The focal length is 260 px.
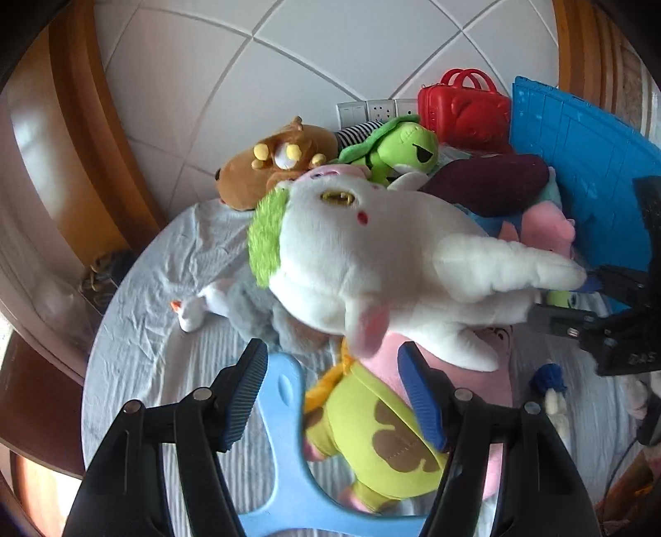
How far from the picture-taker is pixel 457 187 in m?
0.348

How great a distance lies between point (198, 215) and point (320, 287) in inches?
24.28

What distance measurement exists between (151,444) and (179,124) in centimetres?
78.9

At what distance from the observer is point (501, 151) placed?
20.69 inches

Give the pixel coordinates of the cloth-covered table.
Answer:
(157,313)

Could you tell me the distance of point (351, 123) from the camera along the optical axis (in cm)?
63.1

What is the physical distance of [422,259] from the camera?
0.426 feet

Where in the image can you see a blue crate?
(578,173)

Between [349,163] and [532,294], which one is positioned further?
[349,163]

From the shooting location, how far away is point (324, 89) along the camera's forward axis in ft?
1.844

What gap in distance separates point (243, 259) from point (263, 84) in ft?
1.578

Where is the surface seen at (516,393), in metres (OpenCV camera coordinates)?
(0.221, 0.145, 0.212)

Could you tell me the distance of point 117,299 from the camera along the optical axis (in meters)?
0.443

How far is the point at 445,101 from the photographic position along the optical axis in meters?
0.483

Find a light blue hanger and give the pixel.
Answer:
(289, 454)

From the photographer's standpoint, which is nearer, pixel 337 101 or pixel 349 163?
pixel 349 163

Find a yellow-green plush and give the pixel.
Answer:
(380, 445)

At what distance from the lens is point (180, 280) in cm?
44.6

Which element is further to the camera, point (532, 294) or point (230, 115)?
point (230, 115)

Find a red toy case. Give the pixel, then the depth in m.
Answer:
[463,111], 0.484 m

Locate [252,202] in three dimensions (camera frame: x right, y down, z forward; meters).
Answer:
(-0.173, -0.147, 0.535)

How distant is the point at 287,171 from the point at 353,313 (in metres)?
0.389
